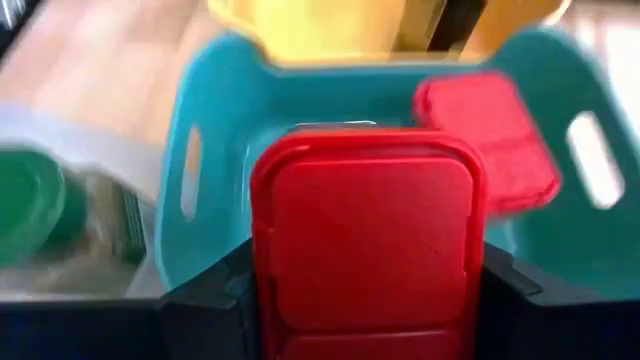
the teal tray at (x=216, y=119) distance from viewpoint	18 cm
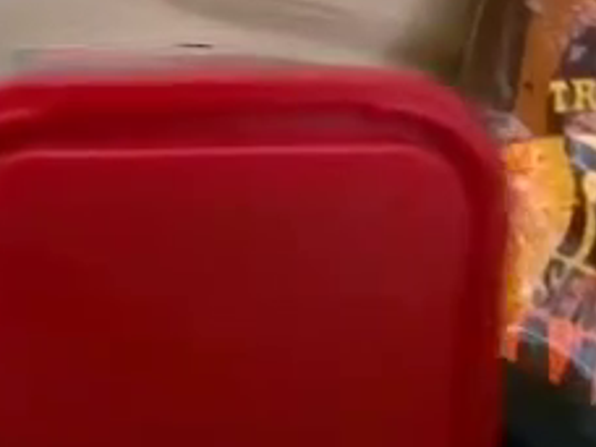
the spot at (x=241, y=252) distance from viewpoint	7 cm
